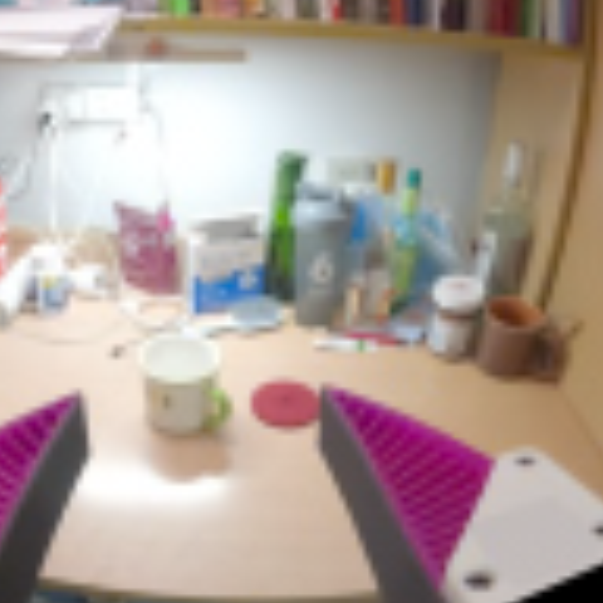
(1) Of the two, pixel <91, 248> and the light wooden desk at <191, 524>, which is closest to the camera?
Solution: the light wooden desk at <191, 524>
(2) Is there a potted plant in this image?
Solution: nope
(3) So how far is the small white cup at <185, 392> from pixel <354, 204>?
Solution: 16.5 in
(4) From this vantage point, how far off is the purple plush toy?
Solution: No purple plush toy in view, so I can't say.
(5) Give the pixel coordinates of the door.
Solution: This image doesn't seem to have a door in it.
